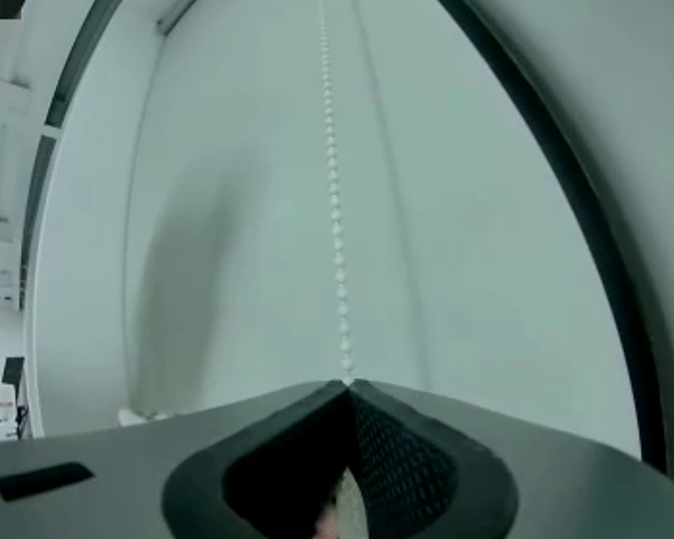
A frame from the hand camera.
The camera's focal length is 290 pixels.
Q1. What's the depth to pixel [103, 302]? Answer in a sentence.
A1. Looking through the camera, pixel [103, 302] is about 54.6 centimeters away.

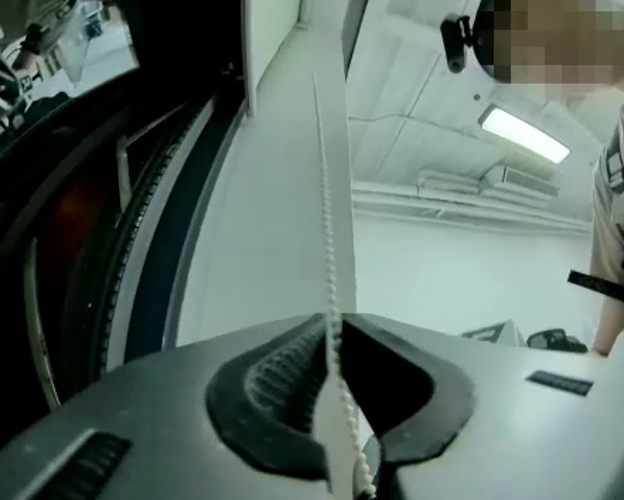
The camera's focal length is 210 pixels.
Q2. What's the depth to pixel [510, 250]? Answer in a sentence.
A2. Looking through the camera, pixel [510, 250] is about 220.0 centimeters away.

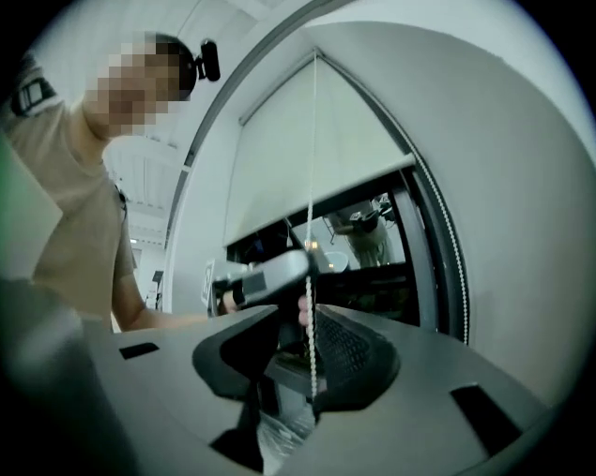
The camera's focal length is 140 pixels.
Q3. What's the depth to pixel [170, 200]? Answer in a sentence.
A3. Looking through the camera, pixel [170, 200] is about 195.9 centimeters away.

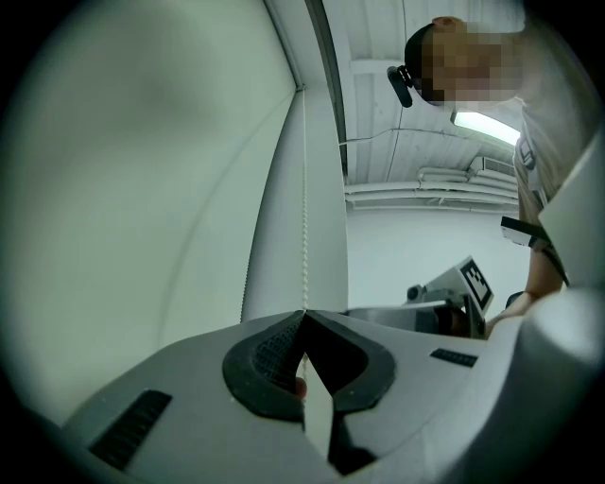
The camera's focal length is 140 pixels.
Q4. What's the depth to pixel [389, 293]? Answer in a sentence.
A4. Looking through the camera, pixel [389, 293] is about 151.8 centimeters away.

